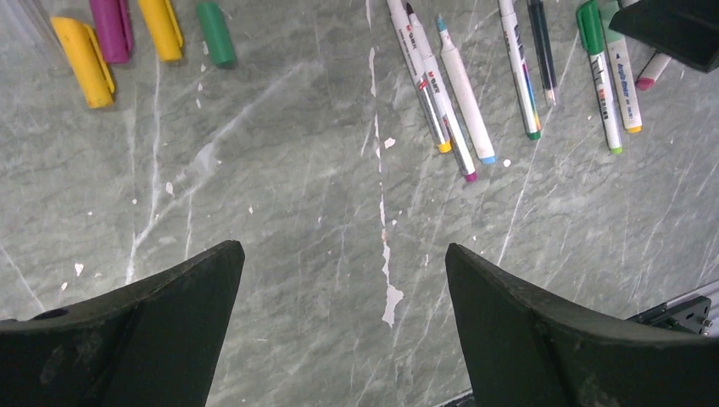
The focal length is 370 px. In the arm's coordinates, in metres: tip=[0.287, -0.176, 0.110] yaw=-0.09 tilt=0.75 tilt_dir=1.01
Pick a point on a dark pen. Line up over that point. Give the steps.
Dark pen: at (543, 48)
Spot straight below the gripper: (289, 197)
Error right in the picture ≈ 0.198 m
Error up in the picture ≈ 0.106 m
Picture right, in the arm's axes = (cos(yaw), sin(yaw)) = (cos(-0.09), sin(-0.09)) = (0.996, -0.090)
Picture up, in the arm's axes = (-sin(yaw), cos(yaw)) = (0.090, 0.996)
Move = error right × picture right + error up × picture up = 0.198 × (0.996, -0.090) + 0.106 × (0.090, 0.996) = (0.207, 0.088) m
New position = tip + move = (0.287, -0.176) + (0.207, 0.088) = (0.494, -0.088) m
Distance to move = √(0.207² + 0.088²) = 0.225 m
Lined up before the move (within 0.02 m)? 0.225 ≥ 0.02, so no
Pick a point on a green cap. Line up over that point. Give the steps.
Green cap: at (220, 48)
Spot straight below the gripper: (289, 197)
Error right in the picture ≈ -0.038 m
Error up in the picture ≈ 0.089 m
Picture right, in the arm's axes = (cos(yaw), sin(yaw)) = (cos(-0.09), sin(-0.09)) = (0.996, -0.090)
Picture up, in the arm's axes = (-sin(yaw), cos(yaw)) = (0.090, 0.996)
Move = error right × picture right + error up × picture up = -0.038 × (0.996, -0.090) + 0.089 × (0.090, 0.996) = (-0.030, 0.092) m
New position = tip + move = (0.287, -0.176) + (-0.030, 0.092) = (0.257, -0.084) m
Distance to move = √((-0.030)² + 0.092²) = 0.097 m
Lined up before the move (within 0.02 m)? 0.097 ≥ 0.02, so no
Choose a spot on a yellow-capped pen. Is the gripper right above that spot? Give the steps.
Yellow-capped pen: at (75, 34)
Spot straight below the gripper: (289, 197)
Error right in the picture ≈ -0.103 m
Error up in the picture ≈ 0.091 m
Picture right, in the arm's axes = (cos(yaw), sin(yaw)) = (cos(-0.09), sin(-0.09)) = (0.996, -0.090)
Picture up, in the arm's axes = (-sin(yaw), cos(yaw)) = (0.090, 0.996)
Move = error right × picture right + error up × picture up = -0.103 × (0.996, -0.090) + 0.091 × (0.090, 0.996) = (-0.094, 0.100) m
New position = tip + move = (0.287, -0.176) + (-0.094, 0.100) = (0.193, -0.076) m
Distance to move = √((-0.094)² + 0.100²) = 0.137 m
Lined up (within 0.02 m)? 0.137 ≥ 0.02, so no
